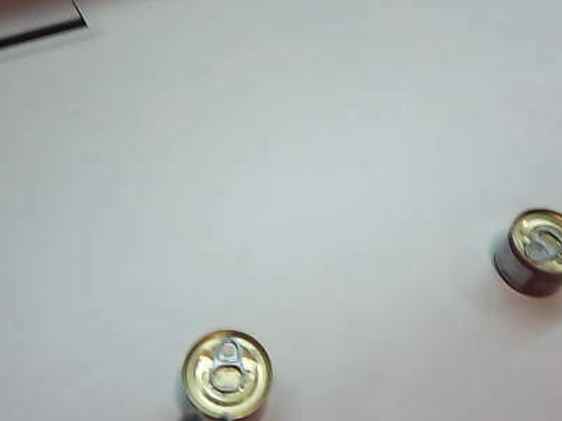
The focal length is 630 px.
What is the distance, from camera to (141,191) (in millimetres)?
494

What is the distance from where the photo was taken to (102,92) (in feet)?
1.796

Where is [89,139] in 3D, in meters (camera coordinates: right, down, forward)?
(-0.158, -0.059, 0.517)

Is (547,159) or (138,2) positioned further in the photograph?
(138,2)

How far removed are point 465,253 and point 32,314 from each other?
317 millimetres

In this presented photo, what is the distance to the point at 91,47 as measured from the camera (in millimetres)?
578

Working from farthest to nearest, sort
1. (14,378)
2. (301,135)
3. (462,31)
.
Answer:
(462,31)
(301,135)
(14,378)

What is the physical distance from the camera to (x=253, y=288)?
0.456 meters

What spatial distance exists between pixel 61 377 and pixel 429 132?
1.167 feet

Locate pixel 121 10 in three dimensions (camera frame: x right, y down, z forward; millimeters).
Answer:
(-156, -196, 611)

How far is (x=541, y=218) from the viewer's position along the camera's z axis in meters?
0.469

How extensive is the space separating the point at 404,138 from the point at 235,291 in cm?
20.8

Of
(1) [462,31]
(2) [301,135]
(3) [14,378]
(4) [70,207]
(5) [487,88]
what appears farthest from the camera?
(1) [462,31]

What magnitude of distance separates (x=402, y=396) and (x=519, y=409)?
0.253 ft

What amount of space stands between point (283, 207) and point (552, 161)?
242mm

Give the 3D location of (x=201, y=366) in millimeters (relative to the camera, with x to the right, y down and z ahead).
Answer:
(-44, 85, 348)

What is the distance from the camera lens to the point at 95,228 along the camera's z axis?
0.472 m

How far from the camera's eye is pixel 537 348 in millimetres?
450

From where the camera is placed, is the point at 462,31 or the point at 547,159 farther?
the point at 462,31

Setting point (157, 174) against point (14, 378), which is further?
point (157, 174)

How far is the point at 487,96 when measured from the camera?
589mm

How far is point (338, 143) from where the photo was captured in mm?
540

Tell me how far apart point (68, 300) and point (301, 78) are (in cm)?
28.6
